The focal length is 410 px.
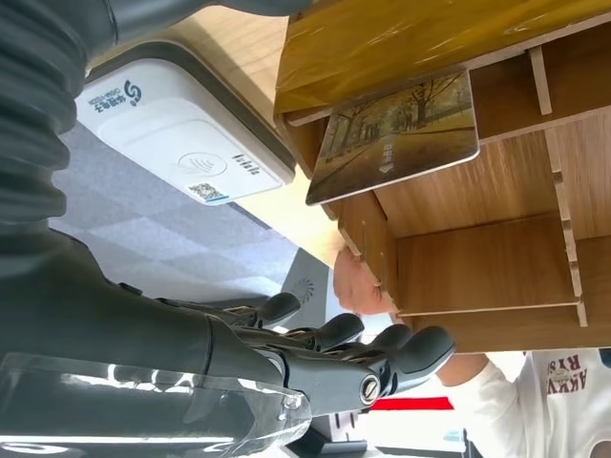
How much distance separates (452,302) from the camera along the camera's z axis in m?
0.230

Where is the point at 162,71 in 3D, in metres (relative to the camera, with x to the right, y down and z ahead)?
(-0.075, -0.083, 0.224)

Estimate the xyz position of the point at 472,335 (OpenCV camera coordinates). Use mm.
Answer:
(102, 65, 242)

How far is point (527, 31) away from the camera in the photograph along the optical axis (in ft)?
0.415

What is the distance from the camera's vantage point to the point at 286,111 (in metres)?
0.175

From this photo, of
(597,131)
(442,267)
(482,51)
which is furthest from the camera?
(442,267)

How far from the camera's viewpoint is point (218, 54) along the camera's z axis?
23.8 centimetres

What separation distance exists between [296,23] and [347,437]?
136.3cm

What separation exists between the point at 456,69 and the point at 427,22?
2.6cm

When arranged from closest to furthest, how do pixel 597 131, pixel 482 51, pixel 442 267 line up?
pixel 482 51, pixel 597 131, pixel 442 267

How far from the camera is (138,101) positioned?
9.33 inches

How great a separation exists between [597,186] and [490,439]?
2.220 feet

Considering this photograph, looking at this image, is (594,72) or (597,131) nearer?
(594,72)

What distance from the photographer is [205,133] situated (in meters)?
0.255

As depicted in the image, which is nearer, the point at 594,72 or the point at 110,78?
the point at 594,72

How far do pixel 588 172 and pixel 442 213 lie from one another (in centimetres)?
8.0

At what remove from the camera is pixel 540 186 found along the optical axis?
0.211m

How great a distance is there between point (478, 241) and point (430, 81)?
125 millimetres

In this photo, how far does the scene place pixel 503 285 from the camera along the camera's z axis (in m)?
0.218

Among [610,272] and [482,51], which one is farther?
[610,272]

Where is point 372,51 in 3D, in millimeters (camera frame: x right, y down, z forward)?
(27, -71, 162)

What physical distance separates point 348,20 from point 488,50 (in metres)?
0.069

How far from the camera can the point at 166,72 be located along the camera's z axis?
0.735 ft
